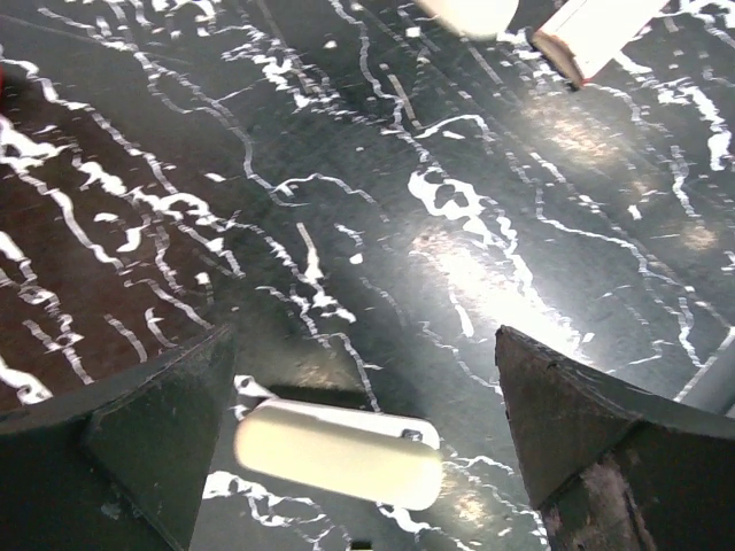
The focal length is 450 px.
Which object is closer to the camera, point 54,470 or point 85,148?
point 54,470

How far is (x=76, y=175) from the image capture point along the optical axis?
0.860ft

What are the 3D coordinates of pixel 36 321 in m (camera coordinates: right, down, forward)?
(-0.198, 0.025, 0.263)

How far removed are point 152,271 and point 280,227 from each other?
8.0cm

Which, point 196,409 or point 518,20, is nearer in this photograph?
point 196,409

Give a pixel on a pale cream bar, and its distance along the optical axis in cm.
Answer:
[339,452], 21.3 cm

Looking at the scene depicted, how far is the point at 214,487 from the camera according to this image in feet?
0.86

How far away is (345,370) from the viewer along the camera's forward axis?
10.26 inches

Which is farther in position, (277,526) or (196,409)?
(277,526)

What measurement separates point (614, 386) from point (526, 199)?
18.3cm

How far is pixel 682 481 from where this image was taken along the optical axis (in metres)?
0.06

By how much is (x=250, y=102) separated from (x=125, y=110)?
0.07m

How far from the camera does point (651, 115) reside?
0.26 m

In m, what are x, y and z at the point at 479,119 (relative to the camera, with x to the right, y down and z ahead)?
(0.064, -0.093, 0.259)

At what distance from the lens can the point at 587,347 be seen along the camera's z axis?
0.26 m

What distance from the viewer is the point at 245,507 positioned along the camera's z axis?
0.26m

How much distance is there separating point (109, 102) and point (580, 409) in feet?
0.96

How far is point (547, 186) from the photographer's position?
0.26m
